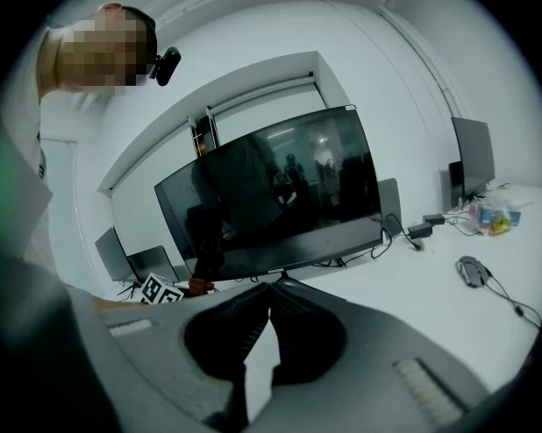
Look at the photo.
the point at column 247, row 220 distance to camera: 12.8 in
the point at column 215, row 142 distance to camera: 28.9 in
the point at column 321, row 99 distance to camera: 24.7 in
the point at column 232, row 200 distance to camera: 12.5 in
